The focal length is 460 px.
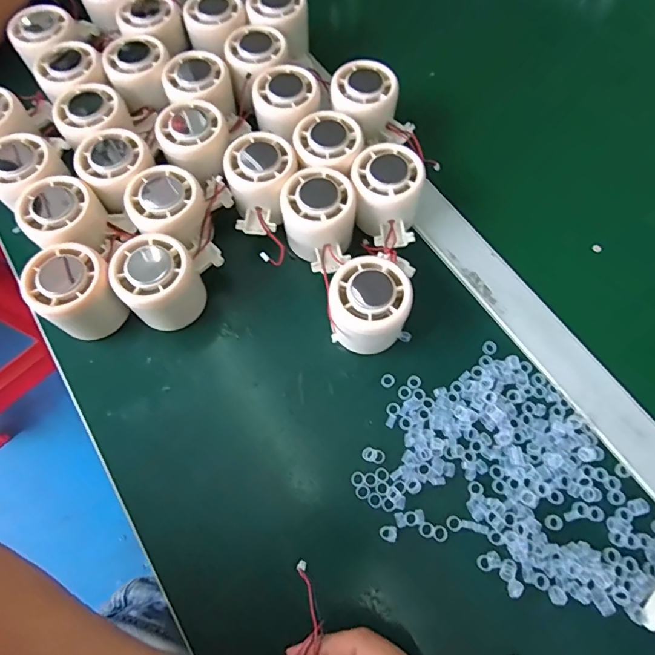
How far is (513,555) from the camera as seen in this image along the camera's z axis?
293 mm

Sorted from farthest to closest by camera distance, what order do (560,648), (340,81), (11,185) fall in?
(340,81) > (11,185) > (560,648)

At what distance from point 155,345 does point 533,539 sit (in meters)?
0.296

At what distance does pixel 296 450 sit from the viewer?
0.321 metres

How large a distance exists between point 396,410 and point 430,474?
0.159 feet

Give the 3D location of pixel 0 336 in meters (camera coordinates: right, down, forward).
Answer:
(-0.811, 0.022, 1.136)

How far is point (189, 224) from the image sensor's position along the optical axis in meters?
0.342

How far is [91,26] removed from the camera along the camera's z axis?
0.442 metres

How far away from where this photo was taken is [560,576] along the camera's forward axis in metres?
0.289

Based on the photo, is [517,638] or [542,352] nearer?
[517,638]

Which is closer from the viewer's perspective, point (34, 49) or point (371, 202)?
point (371, 202)

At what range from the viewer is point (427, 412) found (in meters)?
0.328

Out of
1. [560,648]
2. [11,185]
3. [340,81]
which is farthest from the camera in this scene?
[340,81]

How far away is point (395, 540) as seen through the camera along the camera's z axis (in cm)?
29.7

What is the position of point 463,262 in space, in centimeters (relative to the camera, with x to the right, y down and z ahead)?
(11.2, -5.3, 37.7)

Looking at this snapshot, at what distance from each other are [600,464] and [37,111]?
0.527m

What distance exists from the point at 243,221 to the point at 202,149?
64 mm

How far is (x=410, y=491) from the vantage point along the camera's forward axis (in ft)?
1.008

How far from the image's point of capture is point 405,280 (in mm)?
313

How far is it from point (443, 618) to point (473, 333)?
7.56 inches

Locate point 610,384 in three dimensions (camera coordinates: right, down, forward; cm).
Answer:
(20.9, 4.2, 33.8)

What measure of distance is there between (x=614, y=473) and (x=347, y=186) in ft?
0.905

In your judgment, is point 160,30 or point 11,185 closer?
point 11,185
